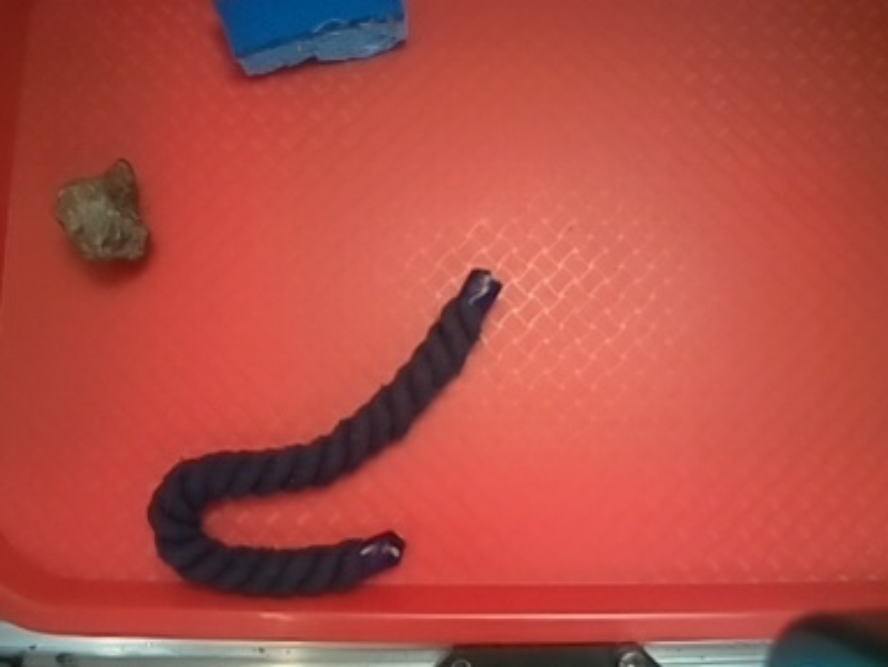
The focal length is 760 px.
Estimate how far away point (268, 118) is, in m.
0.291
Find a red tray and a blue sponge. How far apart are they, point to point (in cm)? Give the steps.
Red tray: at (688, 102), depth ~ 29.6 cm
Blue sponge: at (340, 15), depth ~ 27.8 cm
Difference in the image plane ~ 13.7 cm
Depth difference = 29.6 - 27.8 = 1.8 cm
Straight-line distance = sqrt(difference in the image plane**2 + depth difference**2) = sqrt(13.7**2 + 1.8**2) = 13.8 cm
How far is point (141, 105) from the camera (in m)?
0.291
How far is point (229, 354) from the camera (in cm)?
28.3
